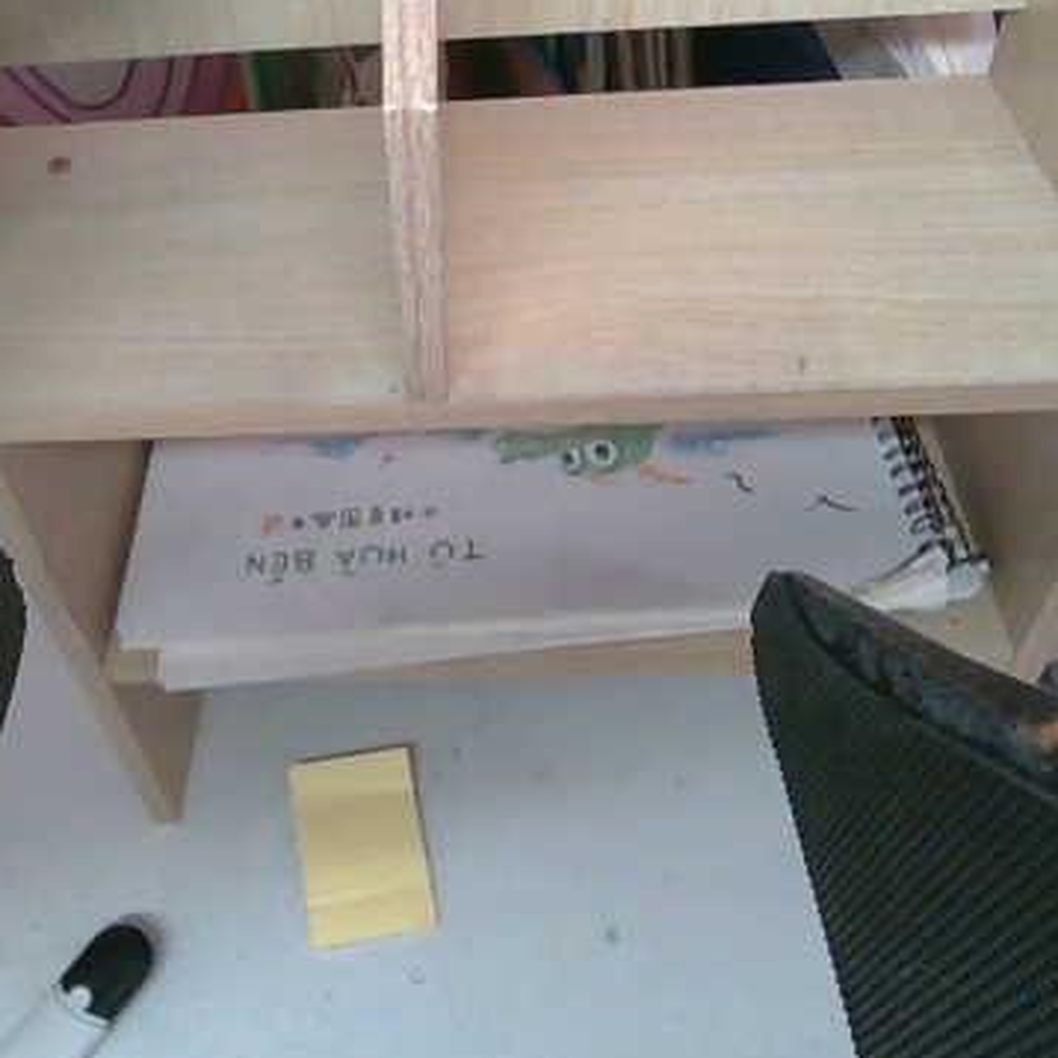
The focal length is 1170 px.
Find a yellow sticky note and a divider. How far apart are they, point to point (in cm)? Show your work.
Yellow sticky note: at (359, 817), depth ≈ 49.0 cm
Divider: at (412, 33), depth ≈ 24.5 cm
Offset across the image ≈ 24.1 cm
Depth offset = 49.0 - 24.5 = 24.5 cm
Distance = √(offset across the image² + depth offset²) = √(24.1² + 24.5²) = 34.4 cm
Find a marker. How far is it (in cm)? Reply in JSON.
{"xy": [57, 1038], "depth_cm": 43.2}
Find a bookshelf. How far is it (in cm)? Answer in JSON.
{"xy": [1024, 255], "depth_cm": 32.6}
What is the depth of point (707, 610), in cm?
38.9
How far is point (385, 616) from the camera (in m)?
0.399
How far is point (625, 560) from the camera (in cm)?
40.3
